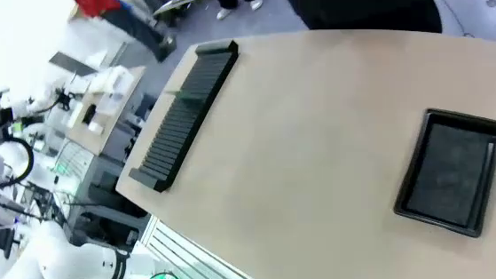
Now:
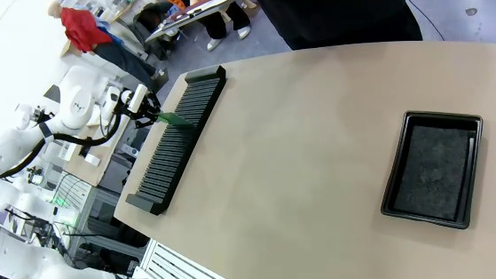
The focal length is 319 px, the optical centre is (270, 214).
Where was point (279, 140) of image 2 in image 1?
[290, 124]
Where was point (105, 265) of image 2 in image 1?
[104, 233]
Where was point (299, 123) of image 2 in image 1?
[313, 107]
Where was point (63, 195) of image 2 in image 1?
[65, 162]
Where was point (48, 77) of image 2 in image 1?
[54, 43]
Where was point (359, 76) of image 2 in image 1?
[379, 65]
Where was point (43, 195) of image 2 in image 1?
[44, 163]
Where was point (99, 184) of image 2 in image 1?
[102, 152]
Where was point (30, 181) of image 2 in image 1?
[32, 147]
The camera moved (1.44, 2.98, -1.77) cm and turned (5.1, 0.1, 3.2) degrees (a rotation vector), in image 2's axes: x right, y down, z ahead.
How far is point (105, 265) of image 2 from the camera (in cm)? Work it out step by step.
Match in image 1: (104, 233)
Lens distortion: too large to triangulate
Depth by eye: about 248.4 cm
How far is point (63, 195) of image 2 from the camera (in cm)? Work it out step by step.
Match in image 1: (65, 162)
Lens distortion: too large to triangulate
Depth by eye: about 209.3 cm
